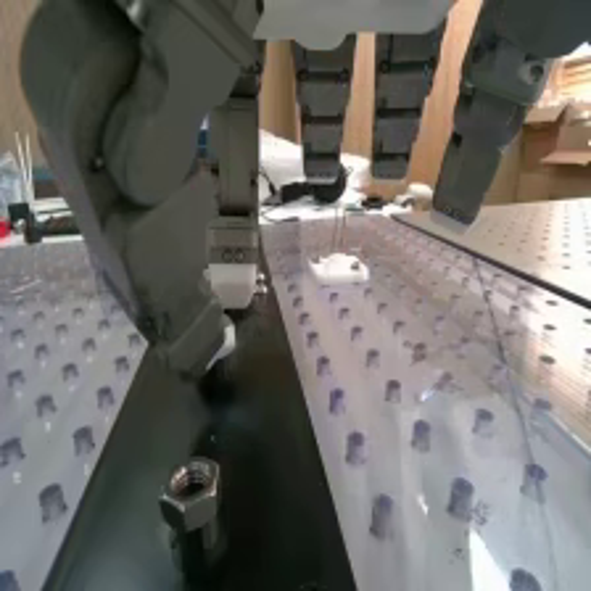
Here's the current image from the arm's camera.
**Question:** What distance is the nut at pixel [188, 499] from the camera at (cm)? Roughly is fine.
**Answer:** roughly 8 cm

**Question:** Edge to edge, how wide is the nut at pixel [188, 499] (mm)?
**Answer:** roughly 12 mm

